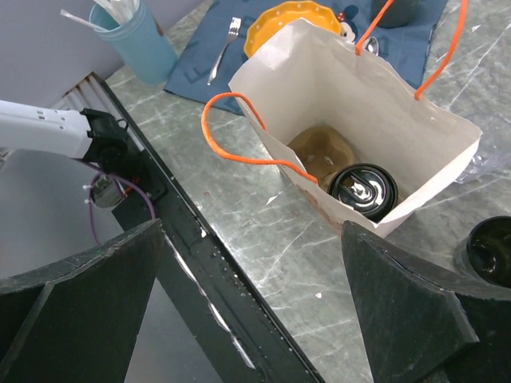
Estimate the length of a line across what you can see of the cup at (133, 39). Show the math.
Actual size ≈ 9.7 cm
Edges: (119, 53), (154, 20)
Size in pixels = √((154 − 119)² + (53 − 20)²) = 48 px
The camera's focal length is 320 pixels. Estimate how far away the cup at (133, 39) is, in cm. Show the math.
Depth = focal length × actual size / size in pixels = 320 × 9.7 / 48 = 64.7 cm
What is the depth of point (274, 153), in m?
0.34
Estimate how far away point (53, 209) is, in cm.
65.6
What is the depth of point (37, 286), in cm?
7.2
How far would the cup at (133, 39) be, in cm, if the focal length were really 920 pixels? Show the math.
Depth = focal length × actual size / size in pixels = 920 × 9.7 / 48 = 185.9 cm
